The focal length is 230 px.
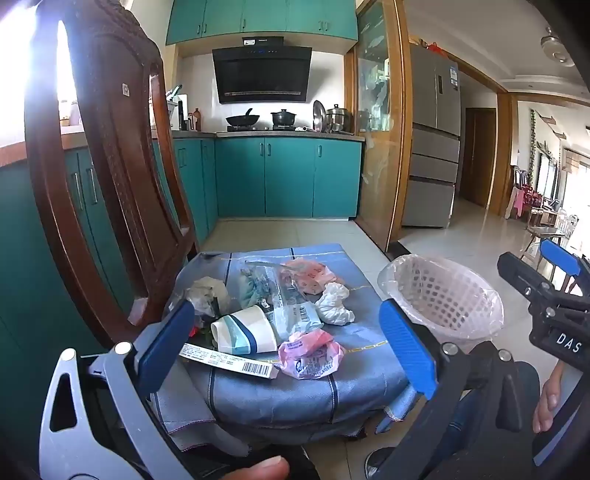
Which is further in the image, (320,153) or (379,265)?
(320,153)

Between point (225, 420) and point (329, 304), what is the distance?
0.244 meters

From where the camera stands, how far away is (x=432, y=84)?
141.5 cm

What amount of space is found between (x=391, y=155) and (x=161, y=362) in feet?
5.448

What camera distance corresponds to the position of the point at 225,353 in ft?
0.890

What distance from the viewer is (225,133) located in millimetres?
1708

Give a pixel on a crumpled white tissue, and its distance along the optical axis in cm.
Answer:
(334, 305), 35.6 cm

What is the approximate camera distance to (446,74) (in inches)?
53.16

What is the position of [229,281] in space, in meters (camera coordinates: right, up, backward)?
(-0.126, -0.098, -0.494)

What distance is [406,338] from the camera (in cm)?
8.1

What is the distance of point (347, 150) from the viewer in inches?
72.57

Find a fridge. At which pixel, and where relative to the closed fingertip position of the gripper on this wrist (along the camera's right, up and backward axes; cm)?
(431, 148), offset (136.2, 86.8, -154.2)

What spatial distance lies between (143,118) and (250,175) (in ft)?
5.220

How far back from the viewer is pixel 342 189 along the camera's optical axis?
1991 mm

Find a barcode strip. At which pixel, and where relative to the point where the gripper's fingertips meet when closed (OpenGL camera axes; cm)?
[229, 364], offset (-7.4, -13.1, -12.7)

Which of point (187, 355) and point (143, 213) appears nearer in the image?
point (187, 355)

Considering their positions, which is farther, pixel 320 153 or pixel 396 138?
pixel 320 153

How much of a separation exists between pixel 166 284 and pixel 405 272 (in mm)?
495

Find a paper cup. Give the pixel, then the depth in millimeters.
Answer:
(243, 332), 311 millimeters

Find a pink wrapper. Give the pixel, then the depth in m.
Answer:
(310,355), 0.272 m

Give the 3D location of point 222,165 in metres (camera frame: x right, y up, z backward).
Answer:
(-0.548, 0.620, -1.821)

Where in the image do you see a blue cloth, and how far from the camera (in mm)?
(280, 391), 251 mm

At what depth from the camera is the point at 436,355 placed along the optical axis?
62 mm
